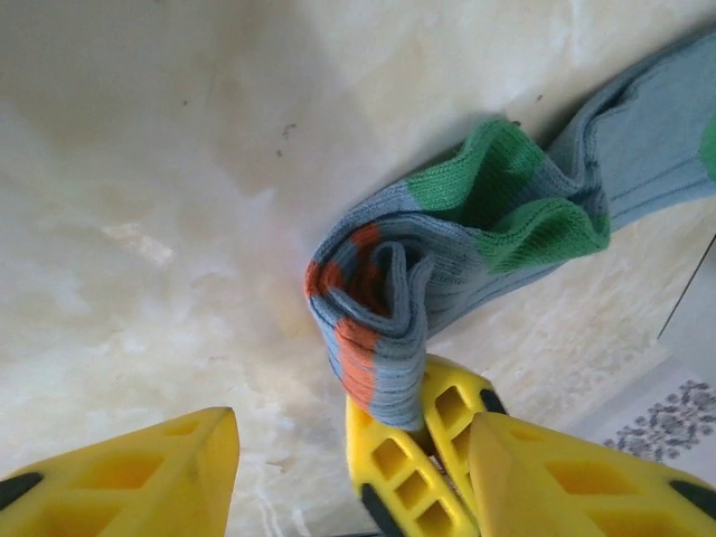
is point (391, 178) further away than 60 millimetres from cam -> yep
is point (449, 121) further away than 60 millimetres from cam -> yep
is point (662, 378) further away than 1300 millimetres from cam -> nope
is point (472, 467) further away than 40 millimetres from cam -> yep
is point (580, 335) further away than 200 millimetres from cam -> yep
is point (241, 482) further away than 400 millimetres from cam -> nope
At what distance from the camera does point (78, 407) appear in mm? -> 126
